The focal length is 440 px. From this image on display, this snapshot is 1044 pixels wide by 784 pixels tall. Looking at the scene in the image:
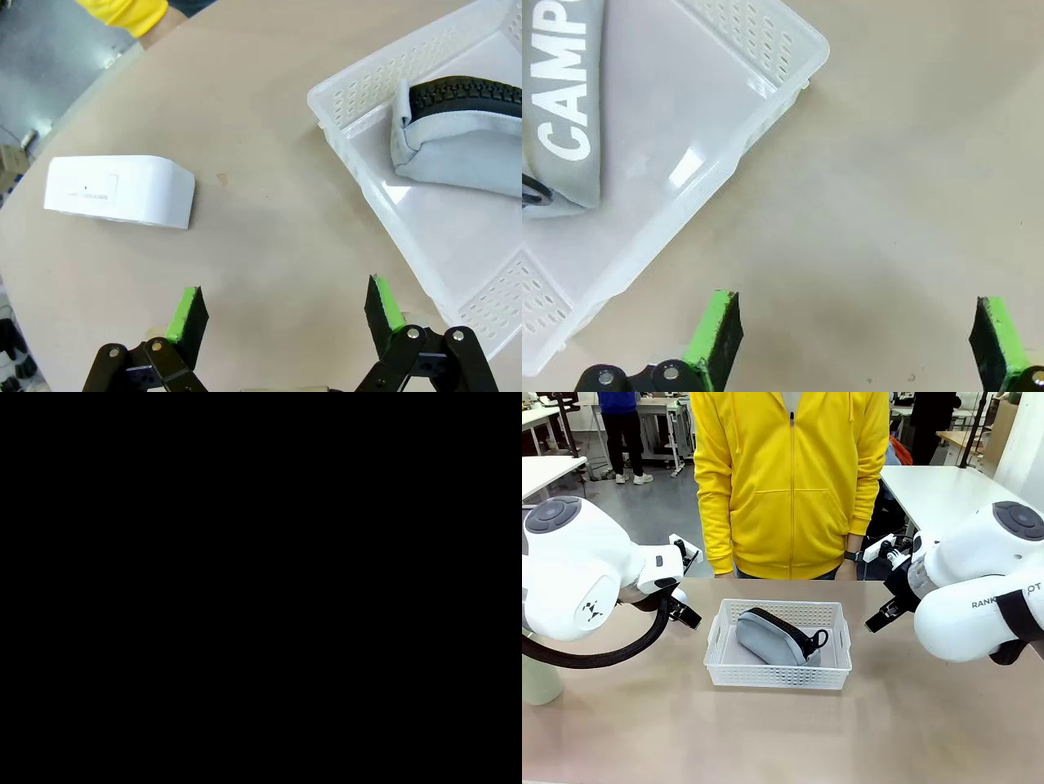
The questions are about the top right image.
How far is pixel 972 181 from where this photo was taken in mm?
268

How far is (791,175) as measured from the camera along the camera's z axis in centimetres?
26.6

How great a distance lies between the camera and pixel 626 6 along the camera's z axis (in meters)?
0.275

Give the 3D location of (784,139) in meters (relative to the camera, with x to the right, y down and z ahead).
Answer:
(0.001, -0.034, 0.269)

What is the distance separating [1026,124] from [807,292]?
188 mm

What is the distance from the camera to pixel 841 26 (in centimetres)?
27.8

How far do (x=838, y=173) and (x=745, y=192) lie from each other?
58 mm

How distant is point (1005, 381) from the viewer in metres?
0.096

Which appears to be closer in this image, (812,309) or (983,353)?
(983,353)

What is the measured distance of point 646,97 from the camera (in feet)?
0.883

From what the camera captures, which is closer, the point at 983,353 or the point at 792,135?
the point at 983,353

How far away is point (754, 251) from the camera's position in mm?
262

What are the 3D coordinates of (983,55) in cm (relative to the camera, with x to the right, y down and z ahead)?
(14.0, -9.8, 27.7)

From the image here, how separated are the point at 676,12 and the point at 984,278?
0.269 m

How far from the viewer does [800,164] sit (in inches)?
10.52

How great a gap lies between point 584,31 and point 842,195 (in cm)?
20.2

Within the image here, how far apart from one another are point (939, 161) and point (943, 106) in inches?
1.47

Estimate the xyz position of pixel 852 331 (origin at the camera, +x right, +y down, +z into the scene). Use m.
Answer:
(0.041, 0.083, 0.257)

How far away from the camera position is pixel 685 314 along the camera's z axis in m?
0.257

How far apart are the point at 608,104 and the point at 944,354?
0.268 m
